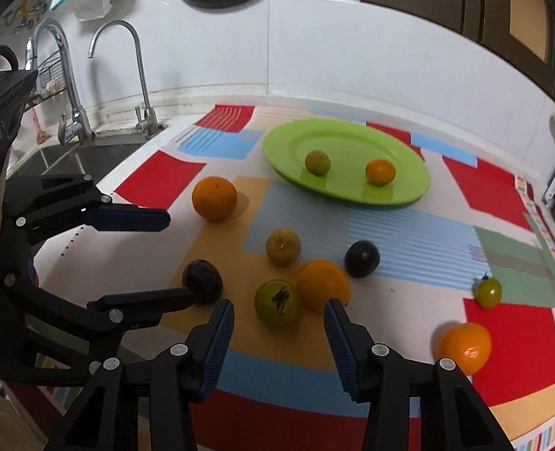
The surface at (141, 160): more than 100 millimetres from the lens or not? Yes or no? yes
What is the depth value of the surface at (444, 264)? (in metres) 0.180
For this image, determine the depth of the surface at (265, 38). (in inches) 13.0
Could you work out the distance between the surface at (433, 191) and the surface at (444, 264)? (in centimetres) 12.5
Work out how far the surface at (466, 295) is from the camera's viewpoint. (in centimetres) 15.5
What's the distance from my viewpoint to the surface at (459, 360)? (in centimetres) 9.5
